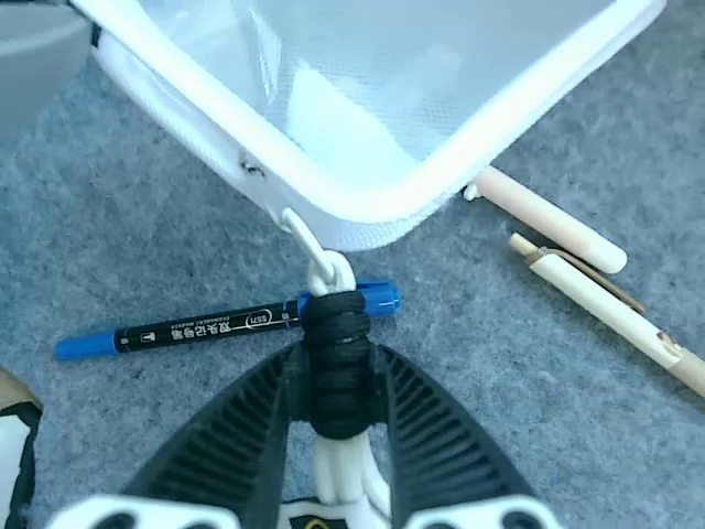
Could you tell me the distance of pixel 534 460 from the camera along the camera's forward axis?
189 millimetres

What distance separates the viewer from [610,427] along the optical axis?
0.191 meters

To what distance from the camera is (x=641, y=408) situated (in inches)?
7.54

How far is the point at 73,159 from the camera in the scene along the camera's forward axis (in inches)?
8.49

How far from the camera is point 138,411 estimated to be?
0.646 feet

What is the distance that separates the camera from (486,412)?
19.3 centimetres

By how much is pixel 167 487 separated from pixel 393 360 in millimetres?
57

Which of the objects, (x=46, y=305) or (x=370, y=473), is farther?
(x=46, y=305)

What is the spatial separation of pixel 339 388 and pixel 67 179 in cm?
16.9

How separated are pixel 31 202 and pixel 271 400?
174 millimetres

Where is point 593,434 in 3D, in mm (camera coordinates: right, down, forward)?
(87, 65, 190)

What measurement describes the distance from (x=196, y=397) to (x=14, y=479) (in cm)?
7.2

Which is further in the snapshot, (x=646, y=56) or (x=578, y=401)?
(x=646, y=56)

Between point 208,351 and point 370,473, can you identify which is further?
point 208,351

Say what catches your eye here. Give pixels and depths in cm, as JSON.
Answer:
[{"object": "cream barrel", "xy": [545, 220], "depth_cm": 19.6}]

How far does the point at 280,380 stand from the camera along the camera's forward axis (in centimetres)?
11.0

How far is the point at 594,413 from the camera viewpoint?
7.54 inches

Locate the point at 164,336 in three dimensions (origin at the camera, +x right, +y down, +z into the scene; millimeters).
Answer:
(-78, 28, 193)
